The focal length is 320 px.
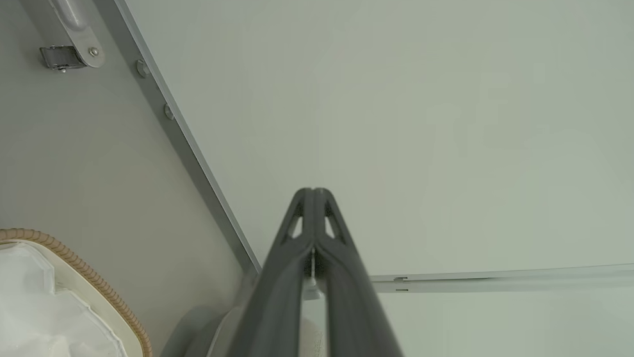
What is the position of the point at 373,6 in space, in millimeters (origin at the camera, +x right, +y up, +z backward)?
(87, 265, -482)

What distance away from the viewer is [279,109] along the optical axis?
1.979 ft

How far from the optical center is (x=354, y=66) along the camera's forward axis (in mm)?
538

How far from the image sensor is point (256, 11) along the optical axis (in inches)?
20.02

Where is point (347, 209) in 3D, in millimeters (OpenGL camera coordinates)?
(71, -71, -725)

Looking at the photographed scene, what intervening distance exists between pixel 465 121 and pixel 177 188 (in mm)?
620

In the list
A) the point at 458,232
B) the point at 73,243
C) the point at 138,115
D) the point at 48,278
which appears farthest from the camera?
the point at 458,232

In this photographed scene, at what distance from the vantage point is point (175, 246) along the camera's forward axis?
68.5 centimetres

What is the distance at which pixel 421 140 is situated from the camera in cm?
60.0

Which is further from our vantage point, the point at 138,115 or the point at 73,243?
the point at 138,115

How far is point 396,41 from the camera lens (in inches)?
19.92

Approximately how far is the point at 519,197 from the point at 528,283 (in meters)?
0.29

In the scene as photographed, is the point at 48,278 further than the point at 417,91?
No

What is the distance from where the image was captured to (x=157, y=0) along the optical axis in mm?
515

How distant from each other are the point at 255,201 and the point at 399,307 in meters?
0.52

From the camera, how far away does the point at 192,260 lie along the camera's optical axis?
73.0 cm

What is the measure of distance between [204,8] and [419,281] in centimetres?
79.0

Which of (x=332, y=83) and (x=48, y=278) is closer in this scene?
(x=48, y=278)

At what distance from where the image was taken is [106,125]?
551mm

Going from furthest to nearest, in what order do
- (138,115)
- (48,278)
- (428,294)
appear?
(428,294)
(138,115)
(48,278)

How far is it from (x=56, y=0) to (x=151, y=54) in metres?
0.18

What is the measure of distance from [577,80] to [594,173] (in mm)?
195

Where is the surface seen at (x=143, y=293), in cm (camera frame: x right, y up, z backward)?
(-33.4, -22.3, -58.4)
